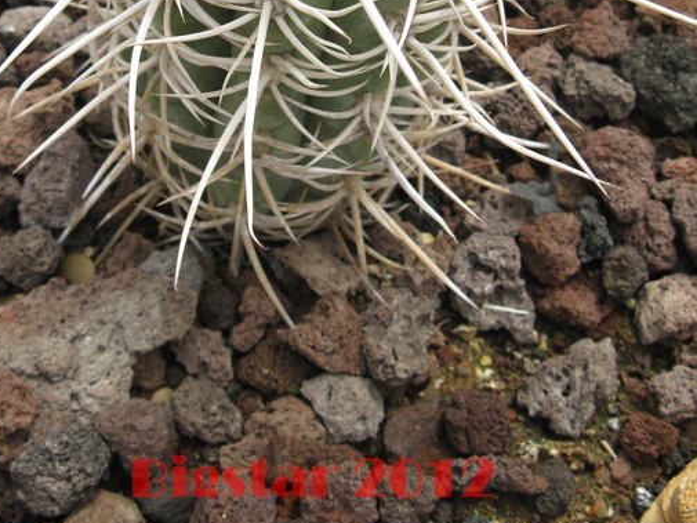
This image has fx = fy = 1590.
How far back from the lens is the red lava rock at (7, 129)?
47.9 cm
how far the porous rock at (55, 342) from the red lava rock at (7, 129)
7.7 cm
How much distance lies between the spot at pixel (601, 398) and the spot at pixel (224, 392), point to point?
10.4 cm
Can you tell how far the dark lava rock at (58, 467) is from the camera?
40.2 cm
